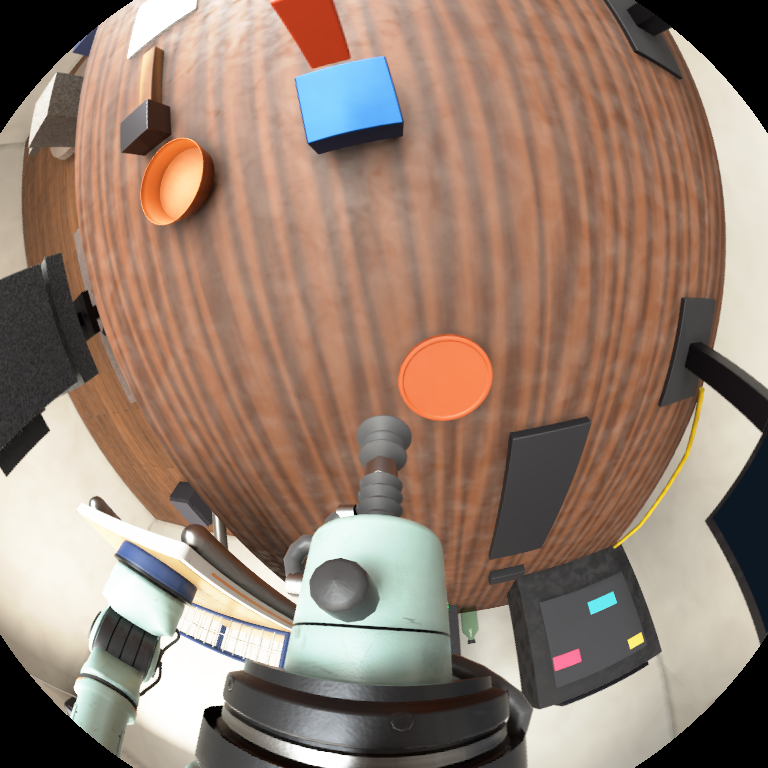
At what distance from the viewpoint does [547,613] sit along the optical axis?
54.7 cm

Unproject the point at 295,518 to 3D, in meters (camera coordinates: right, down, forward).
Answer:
(-0.196, 0.297, 0.540)

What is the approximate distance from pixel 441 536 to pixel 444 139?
27.54 inches

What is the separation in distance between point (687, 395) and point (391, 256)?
66.2cm

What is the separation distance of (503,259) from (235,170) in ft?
1.12

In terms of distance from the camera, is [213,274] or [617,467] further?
[617,467]

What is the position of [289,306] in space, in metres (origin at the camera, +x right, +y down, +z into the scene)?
(-0.116, -0.095, 0.318)

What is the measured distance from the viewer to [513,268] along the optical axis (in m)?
0.28

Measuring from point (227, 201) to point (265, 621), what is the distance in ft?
2.43

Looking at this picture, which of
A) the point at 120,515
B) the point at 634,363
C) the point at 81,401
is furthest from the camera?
the point at 120,515

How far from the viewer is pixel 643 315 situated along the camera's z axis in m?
0.28

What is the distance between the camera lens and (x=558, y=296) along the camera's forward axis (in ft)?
0.95

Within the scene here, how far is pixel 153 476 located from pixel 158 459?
1.250ft

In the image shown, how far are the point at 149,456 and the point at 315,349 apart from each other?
234.8 cm

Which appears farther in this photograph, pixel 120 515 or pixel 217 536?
pixel 120 515

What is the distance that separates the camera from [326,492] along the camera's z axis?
0.48m

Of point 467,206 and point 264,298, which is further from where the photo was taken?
point 264,298

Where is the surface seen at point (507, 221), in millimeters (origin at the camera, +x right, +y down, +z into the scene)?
(140, -185, 255)

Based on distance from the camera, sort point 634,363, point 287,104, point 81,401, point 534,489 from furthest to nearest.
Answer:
point 81,401 → point 534,489 → point 634,363 → point 287,104

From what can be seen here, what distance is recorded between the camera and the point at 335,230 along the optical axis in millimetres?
272

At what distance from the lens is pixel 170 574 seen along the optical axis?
279 mm

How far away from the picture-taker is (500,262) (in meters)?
0.28

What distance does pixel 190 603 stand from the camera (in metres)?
0.29
